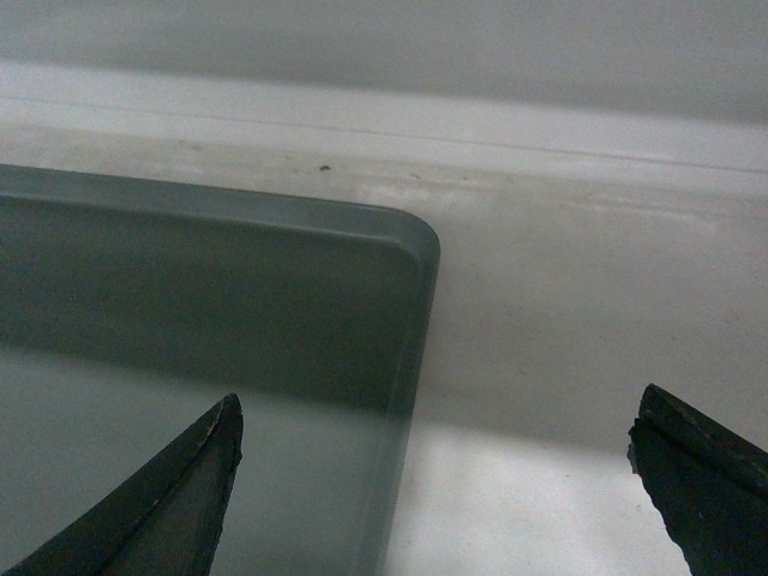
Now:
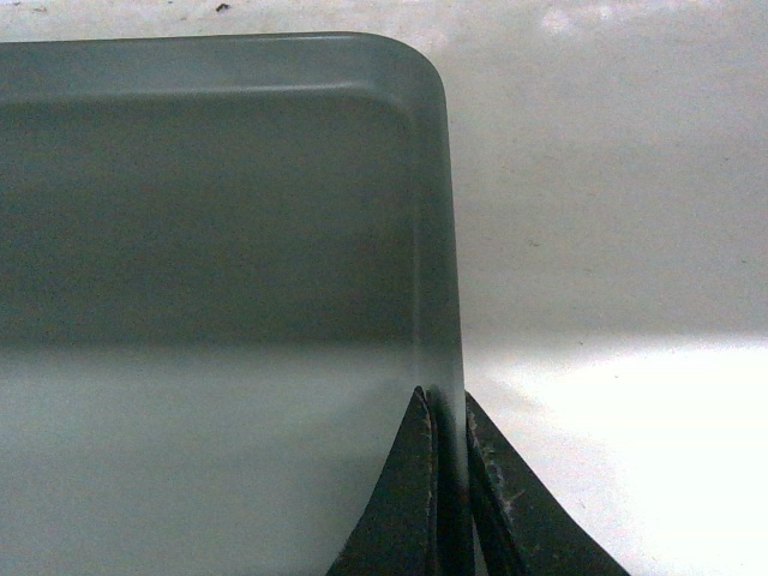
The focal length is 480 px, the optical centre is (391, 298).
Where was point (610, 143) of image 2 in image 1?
[585, 314]
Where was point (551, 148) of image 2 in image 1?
[540, 310]
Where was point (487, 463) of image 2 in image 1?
on the gripper
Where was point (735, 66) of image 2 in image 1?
[691, 275]
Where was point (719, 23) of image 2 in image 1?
[684, 241]
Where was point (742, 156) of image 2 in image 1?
[684, 342]
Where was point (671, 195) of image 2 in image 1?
[624, 361]
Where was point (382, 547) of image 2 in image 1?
on the gripper
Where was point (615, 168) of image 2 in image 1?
[585, 333]
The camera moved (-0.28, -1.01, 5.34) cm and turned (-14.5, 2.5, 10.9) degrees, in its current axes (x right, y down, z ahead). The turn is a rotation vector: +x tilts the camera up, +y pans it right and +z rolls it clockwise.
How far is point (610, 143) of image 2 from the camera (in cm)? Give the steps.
Match in image 1: (585, 314)
Lens distortion: small
With the camera's turn undone = (585, 314) rotated by (14.5, -2.5, -10.9) degrees = (555, 156)
Disparity in x = 555 − 610 = -55 px
Pixels from centre = 555 − 391 = 164 px
Depth = (focal length × move right − pixels from centre × move ahead) ÷ disparity = (480 × (-0.28) − 164 × 5.34) ÷ (-55) = (-134.4 − 875.76) ÷ (-55) = -1010.16 ÷ (-55) = 18.4 cm
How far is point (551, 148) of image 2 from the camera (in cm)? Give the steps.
Match in image 1: (540, 310)
Lens distortion: small
With the camera's turn undone = (540, 310) rotated by (14.5, -2.5, -10.9) degrees = (510, 160)
Disparity in x = 510 − 551 = -41 px
Pixels from centre = 510 − 391 = 119 px
Depth = (focal length × move right − pixels from centre × move ahead) ÷ disparity = (480 × (-0.28) − 119 × 5.34) ÷ (-41) = (-134.4 − 635.46) ÷ (-41) = -769.86 ÷ (-41) = 18.8 cm
